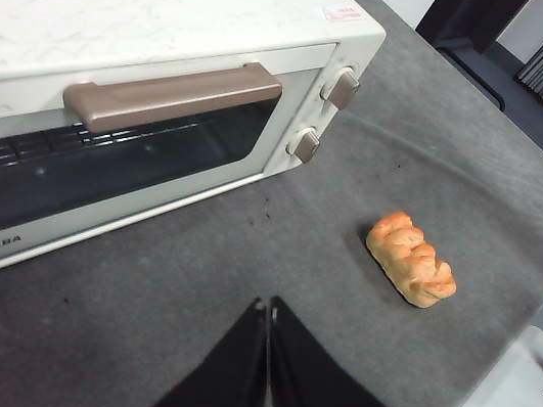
Q1. In this image, is the bread located at (410, 259) over 9 inches away from the camera?
A1. Yes.

Q2. Distance of the point at (367, 307) from the lens?
A2. 18.8 inches.

Q3. For this image, determine the depth of the point at (335, 288).
A3. 18.7 inches.

Q4. What's the camera's distance to the point at (458, 398)?
A4. 17.9 inches.

Q5. What distance is the point at (130, 149) from the camera at?
A5. 16.5 inches.

